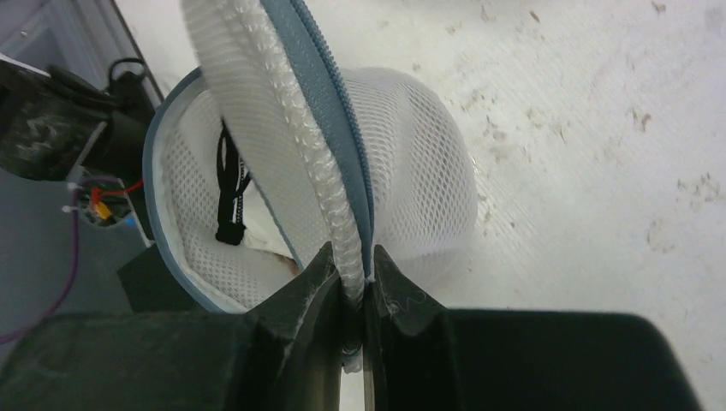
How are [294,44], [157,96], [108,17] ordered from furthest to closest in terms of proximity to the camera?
1. [108,17]
2. [157,96]
3. [294,44]

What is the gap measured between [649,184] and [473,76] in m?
0.16

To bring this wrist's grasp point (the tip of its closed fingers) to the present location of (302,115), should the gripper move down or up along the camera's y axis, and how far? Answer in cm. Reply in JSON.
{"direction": "up", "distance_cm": 4.1}

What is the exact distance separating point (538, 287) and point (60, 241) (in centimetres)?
51.2

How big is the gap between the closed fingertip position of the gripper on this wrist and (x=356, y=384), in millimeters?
217

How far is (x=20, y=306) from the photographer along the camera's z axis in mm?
433

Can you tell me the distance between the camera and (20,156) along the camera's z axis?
0.923 feet

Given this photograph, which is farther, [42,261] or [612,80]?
[42,261]

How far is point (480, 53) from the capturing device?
0.33m

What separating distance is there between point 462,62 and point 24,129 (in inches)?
14.13

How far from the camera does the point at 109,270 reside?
1.330 feet

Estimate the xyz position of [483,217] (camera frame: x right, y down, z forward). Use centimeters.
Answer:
(10.2, 1.1, 30.9)

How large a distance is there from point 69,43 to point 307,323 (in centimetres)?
59.9

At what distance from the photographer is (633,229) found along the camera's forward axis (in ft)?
0.92

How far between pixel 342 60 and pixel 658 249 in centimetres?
31.2

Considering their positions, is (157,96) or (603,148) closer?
(603,148)

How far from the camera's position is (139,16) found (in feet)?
1.49

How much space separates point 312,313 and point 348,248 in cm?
2.8

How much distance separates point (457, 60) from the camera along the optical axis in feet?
1.10

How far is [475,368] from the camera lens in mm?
31

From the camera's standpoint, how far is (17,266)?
0.44 meters

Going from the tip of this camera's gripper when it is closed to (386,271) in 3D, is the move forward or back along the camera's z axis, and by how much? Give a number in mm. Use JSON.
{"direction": "back", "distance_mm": 41}

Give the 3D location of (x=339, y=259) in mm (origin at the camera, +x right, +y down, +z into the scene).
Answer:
(-6, 15, 104)

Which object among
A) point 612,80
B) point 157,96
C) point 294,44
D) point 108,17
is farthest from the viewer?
point 108,17

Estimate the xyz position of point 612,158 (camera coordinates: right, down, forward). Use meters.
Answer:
(0.199, -0.036, 0.290)

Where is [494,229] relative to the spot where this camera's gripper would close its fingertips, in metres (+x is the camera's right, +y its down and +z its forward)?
(0.114, 0.002, 0.157)

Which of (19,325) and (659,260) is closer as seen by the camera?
(659,260)
